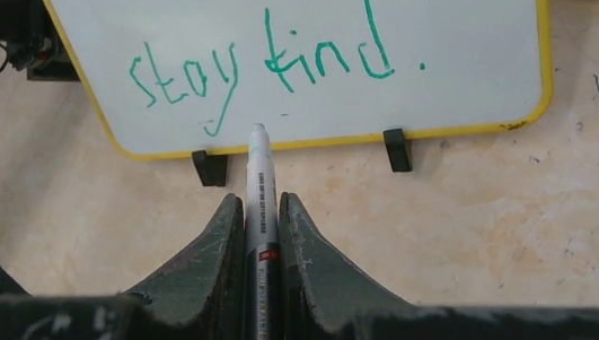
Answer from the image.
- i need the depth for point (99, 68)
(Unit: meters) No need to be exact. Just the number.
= 0.39
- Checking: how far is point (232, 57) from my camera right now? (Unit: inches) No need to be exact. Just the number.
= 14
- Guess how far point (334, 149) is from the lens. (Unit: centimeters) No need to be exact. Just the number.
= 39
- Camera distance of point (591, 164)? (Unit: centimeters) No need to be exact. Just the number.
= 31
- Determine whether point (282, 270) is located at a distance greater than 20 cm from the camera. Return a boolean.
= False
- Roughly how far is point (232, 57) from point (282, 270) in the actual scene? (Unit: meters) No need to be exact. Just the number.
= 0.28
